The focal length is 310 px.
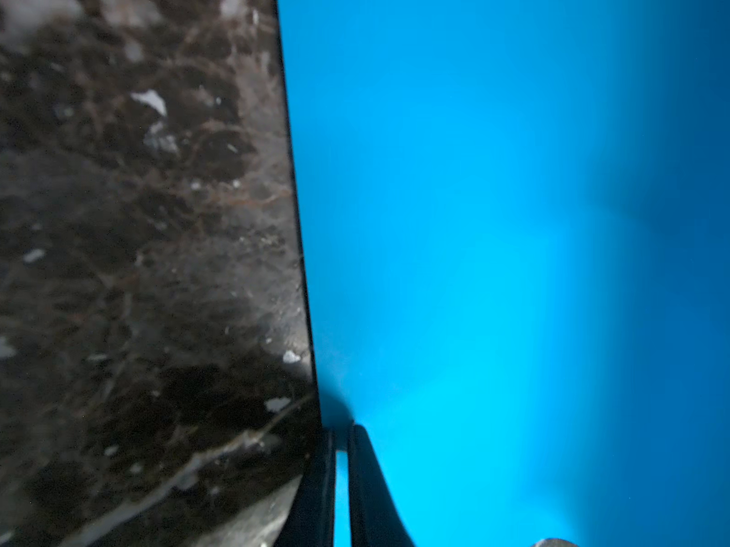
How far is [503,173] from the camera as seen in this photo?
9.0cm

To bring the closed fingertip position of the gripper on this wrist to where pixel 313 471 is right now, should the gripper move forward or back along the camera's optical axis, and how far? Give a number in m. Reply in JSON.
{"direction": "back", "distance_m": 0.022}

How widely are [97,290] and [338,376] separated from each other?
6.3 centimetres

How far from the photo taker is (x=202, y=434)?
0.07 metres

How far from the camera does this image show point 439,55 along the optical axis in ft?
0.25

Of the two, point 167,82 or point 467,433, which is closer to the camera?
point 167,82

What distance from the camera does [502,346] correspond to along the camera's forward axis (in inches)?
4.31

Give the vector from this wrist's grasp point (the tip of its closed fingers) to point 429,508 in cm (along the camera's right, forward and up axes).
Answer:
(3.3, 2.4, -3.5)

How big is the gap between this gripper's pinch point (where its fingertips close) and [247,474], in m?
0.03

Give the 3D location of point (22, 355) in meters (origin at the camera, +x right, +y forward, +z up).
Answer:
(-0.067, 0.054, -0.015)

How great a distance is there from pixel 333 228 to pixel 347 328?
2.8 centimetres

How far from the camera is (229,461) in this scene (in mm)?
81

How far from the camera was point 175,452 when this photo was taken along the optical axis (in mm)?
73

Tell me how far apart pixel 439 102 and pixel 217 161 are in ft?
0.18

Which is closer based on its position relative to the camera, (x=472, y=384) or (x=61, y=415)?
(x=61, y=415)

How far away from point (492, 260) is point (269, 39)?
8.1 centimetres

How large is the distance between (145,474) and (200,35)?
0.308 feet

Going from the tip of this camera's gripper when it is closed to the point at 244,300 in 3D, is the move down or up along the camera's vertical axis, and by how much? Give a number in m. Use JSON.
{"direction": "up", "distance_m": 0.042}

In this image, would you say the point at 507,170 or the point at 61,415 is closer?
the point at 61,415

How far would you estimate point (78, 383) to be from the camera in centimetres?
6.0

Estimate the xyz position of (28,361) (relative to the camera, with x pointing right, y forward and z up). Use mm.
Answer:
(-67, 55, -16)

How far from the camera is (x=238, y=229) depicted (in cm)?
7.0

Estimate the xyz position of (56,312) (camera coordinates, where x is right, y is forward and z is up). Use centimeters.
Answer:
(-6.1, 5.6, -0.7)

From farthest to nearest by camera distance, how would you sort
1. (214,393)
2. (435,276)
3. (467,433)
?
(467,433)
(435,276)
(214,393)

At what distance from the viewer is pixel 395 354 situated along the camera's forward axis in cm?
9.9

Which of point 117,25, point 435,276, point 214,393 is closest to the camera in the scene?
point 117,25

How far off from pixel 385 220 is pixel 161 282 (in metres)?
0.06
